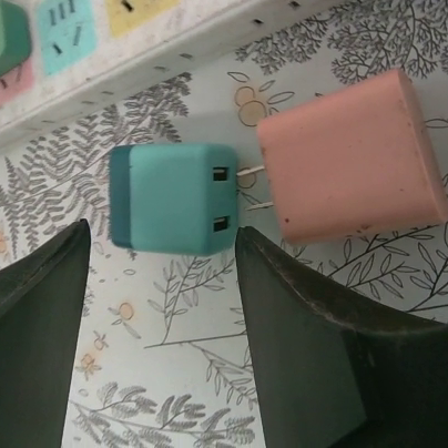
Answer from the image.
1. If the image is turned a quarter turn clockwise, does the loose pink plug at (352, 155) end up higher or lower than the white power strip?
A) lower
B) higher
A) lower
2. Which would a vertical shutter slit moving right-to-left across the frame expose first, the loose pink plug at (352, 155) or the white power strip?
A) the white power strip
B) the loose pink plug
B) the loose pink plug
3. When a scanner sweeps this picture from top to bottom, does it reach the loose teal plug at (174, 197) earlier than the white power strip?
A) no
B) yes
A) no
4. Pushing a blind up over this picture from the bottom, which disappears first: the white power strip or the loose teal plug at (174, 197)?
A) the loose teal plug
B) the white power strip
A) the loose teal plug
